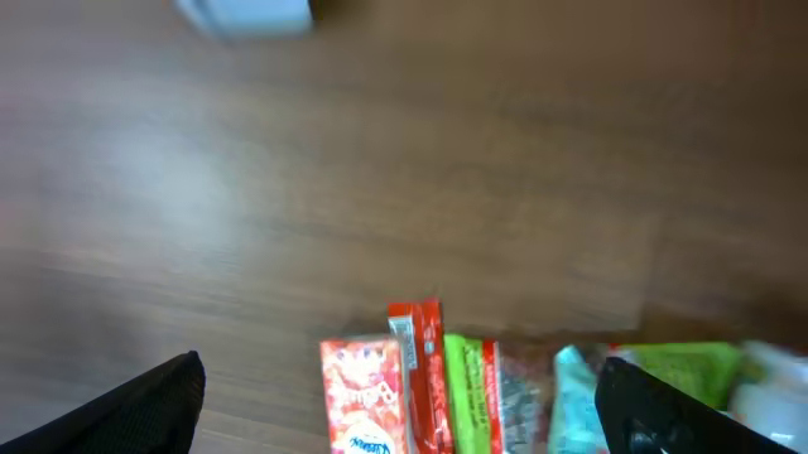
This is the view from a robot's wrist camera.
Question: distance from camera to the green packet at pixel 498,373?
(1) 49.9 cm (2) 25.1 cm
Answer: 2

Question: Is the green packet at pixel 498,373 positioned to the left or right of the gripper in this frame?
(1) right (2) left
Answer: 1

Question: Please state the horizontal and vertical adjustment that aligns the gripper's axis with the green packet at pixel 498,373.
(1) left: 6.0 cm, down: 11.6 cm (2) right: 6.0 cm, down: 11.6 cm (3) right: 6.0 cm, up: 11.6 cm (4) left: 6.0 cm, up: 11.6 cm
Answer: 2

